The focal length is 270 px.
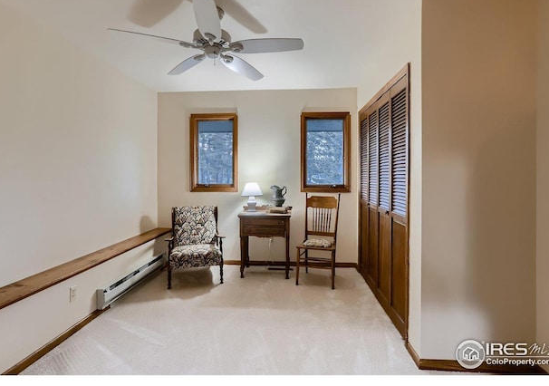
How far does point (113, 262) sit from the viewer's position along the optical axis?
2.88 metres

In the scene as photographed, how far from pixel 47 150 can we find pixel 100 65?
1.19m

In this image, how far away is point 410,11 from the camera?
2017 millimetres

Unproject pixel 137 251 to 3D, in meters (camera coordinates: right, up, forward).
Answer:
(-1.66, -0.71, 3.33)

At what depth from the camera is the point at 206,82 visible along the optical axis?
12.0 feet

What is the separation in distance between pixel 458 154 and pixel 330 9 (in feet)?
4.61

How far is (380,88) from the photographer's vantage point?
2.82 m

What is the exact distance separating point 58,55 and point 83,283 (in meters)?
2.00

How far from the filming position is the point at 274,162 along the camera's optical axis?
407cm

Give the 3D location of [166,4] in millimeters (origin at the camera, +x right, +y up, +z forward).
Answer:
(-794, 1380, 2022)

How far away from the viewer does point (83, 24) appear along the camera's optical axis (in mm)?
2249

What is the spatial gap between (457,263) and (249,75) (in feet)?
7.66

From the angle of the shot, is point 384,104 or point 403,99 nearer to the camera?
point 403,99

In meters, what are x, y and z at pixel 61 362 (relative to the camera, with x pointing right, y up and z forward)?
(-1.50, -1.19, 1.94)

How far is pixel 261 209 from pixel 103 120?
215 cm

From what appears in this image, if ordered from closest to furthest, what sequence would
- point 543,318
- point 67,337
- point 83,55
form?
point 543,318, point 67,337, point 83,55

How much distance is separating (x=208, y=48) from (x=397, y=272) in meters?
2.40

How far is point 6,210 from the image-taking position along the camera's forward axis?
77.3 inches

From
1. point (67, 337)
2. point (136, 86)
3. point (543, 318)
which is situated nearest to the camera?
point (543, 318)

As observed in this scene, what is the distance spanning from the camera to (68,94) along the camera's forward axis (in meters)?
2.50

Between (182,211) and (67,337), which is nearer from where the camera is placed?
(67,337)

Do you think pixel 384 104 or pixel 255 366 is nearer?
pixel 255 366

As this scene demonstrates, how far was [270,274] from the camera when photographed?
12.3ft
